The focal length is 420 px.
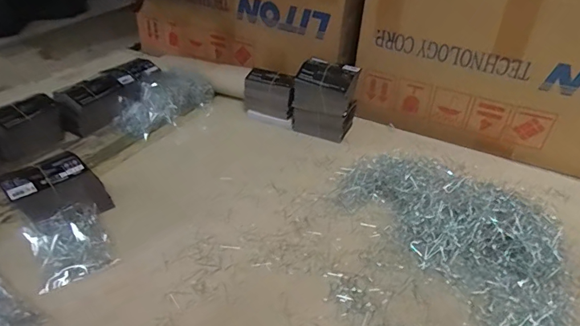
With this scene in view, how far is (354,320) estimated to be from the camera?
18.76 inches

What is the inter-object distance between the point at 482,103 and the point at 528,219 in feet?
0.984

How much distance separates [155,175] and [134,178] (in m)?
0.032

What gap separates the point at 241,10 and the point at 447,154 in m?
0.521

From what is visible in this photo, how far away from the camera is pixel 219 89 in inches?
34.88

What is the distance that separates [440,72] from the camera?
760 mm

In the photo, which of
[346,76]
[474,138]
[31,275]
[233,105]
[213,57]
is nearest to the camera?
[31,275]

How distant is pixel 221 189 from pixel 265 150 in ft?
0.426

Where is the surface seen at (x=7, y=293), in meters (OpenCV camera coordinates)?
(-0.314, 0.145, 0.463)

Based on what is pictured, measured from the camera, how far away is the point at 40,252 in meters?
0.516

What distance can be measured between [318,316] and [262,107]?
45.6cm

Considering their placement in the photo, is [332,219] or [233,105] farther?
[233,105]

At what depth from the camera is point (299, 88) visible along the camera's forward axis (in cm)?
74.5

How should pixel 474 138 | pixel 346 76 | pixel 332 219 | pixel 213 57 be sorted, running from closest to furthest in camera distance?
pixel 332 219
pixel 346 76
pixel 474 138
pixel 213 57

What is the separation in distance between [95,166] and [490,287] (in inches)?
24.19

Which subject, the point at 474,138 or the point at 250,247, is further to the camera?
the point at 474,138

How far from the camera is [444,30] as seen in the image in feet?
2.356

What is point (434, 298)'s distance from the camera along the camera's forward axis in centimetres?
51.0

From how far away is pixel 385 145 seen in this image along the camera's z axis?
76.0cm

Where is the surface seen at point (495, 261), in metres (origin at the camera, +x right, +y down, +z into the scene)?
(0.262, 0.126, 0.531)

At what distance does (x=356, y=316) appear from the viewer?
0.481m

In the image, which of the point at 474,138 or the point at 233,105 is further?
the point at 233,105

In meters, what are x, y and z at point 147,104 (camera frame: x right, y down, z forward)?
(-0.268, -0.111, 0.783)
